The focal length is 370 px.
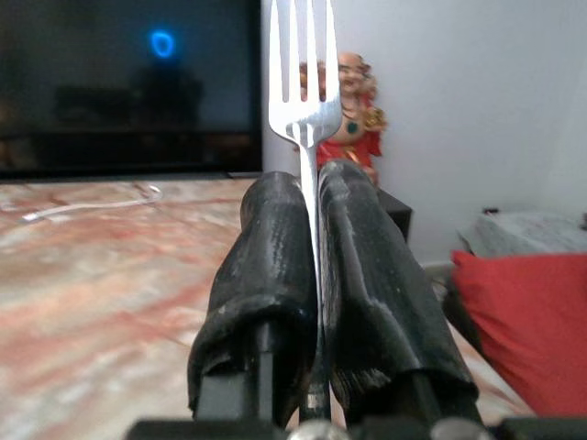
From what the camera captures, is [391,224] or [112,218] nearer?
[391,224]

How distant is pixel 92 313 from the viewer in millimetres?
372

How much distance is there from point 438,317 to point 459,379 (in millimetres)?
12

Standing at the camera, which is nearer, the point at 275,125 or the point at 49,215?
the point at 275,125

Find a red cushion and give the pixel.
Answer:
[524, 321]

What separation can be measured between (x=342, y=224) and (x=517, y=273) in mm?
882

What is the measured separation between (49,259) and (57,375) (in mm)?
223

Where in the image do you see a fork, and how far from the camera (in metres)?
[306, 117], 0.115 metres

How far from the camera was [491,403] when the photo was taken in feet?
0.96

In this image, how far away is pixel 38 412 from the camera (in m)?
0.27

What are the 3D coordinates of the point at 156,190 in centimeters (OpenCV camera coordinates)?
(-27.8, -5.7, 75.9)

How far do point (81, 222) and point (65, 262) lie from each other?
0.14 m

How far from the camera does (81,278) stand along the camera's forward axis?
0.43m

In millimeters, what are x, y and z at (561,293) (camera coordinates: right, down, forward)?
(566, 158, 759)

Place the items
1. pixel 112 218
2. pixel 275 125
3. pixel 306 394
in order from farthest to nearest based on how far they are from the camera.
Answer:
pixel 112 218 → pixel 275 125 → pixel 306 394

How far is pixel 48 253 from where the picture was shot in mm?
484

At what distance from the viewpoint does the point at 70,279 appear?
0.43 m

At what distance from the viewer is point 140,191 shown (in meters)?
0.75

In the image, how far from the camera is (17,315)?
1.193 ft
